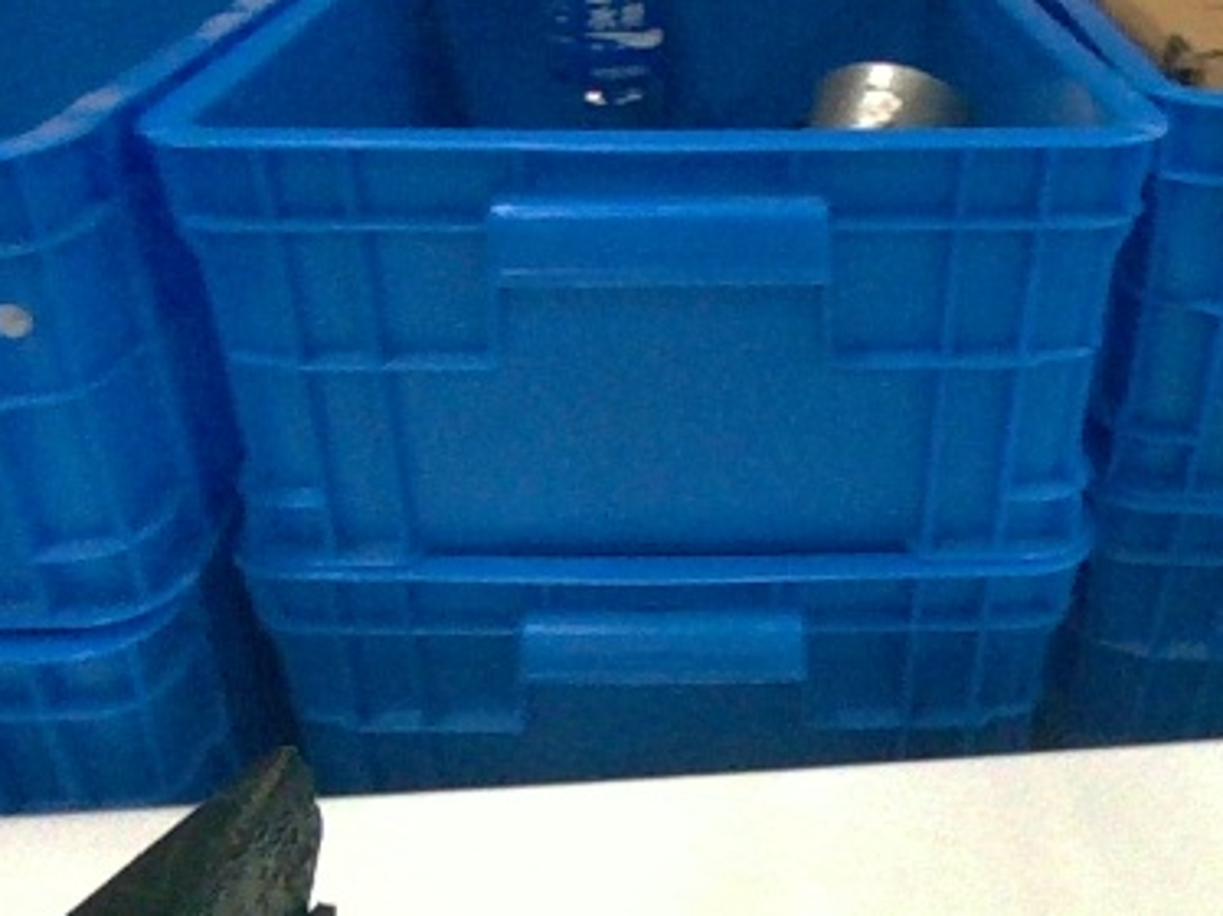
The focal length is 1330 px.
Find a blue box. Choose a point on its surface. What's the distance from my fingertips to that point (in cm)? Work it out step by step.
Where the fingertips would meet: pixel (869, 768), depth ≈ 10.0 cm
Blue box: pixel (717, 335), depth ≈ 43.0 cm
Ahead = object depth − fingertip depth = 43.0 − 10.0 = 33.0 cm
Right of the fingertips ≈ -2.1 cm
Down from the fingertips ≈ -6.6 cm
Total distance = √(ahead² + right² + down²) = √(33.0² + (-2.1)² + (-6.6)²) = 33.7 cm
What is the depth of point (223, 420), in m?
0.474
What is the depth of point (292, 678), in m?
0.503
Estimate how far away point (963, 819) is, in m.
0.441
